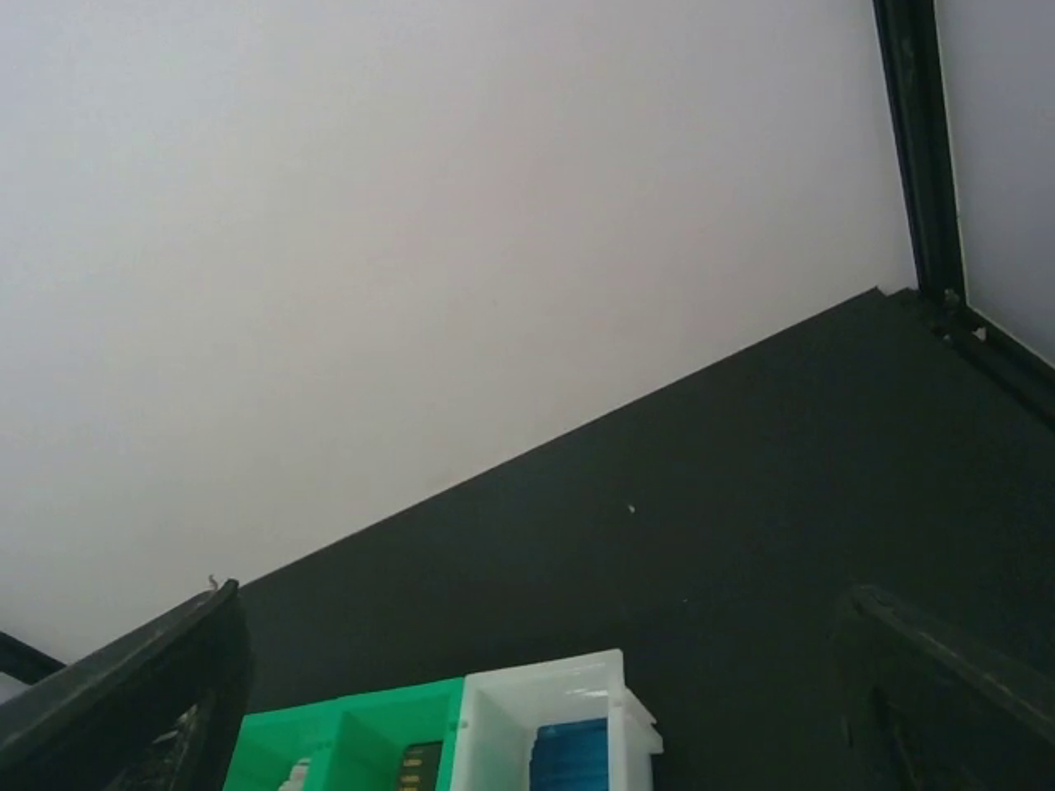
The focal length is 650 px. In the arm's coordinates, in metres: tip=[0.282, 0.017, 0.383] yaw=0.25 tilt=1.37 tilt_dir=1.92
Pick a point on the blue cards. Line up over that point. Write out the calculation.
Blue cards: pixel (572, 763)
Spot straight below the gripper: below the image
Error right in the image ~ -0.156 m
Error up in the image ~ 0.136 m
Image right, in the arm's axes = (cos(yaw), sin(yaw)) = (cos(0.25), sin(0.25)) = (0.969, 0.247)
Image up, in the arm's axes = (-sin(yaw), cos(yaw)) = (-0.247, 0.969)
Move = error right * image right + error up * image up = -0.156 * (0.969, 0.247) + 0.136 * (-0.247, 0.969) = (-0.185, 0.093) m
New position = tip + move = (0.282, 0.017) + (-0.185, 0.093) = (0.097, 0.110) m
Length of the move = sqrt((-0.185)**2 + 0.093**2) = 0.207 m
Already lined up (within 0.02 m)? 0.207 >= 0.02, so no
